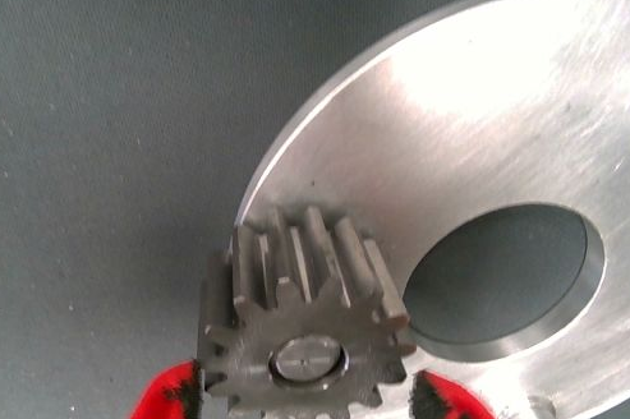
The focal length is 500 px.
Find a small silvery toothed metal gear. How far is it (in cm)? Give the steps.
Pixel: (302, 319)
Endpoints: (201, 317), (407, 317)
Size in the image = 407 - 201 = 206 px
Real size ≈ 3.6 cm
Depth = focal length · real size / size in the image = 500 · 3.6 / 206 = 8.7 cm
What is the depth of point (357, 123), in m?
0.098
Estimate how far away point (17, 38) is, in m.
0.089
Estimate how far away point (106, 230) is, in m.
0.112
